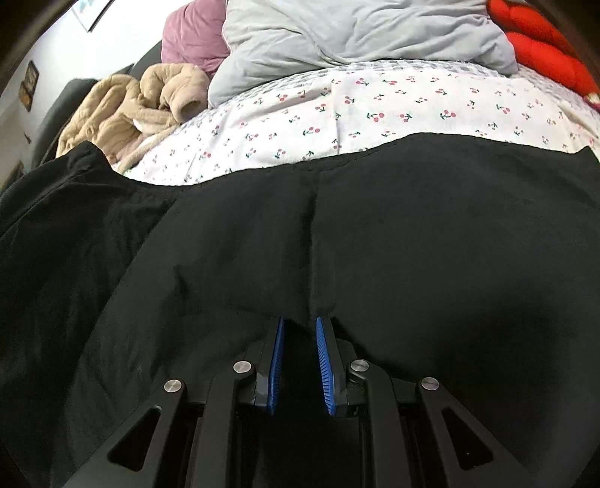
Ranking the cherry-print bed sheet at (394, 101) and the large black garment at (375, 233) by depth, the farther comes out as the cherry-print bed sheet.
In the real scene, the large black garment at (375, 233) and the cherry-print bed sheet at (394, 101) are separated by 20 centimetres, point to point.
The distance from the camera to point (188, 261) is 15 centimetres.
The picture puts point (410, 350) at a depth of 9 centimetres.
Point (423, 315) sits 10 centimetres from the camera.
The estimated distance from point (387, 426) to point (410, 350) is 5 centimetres.
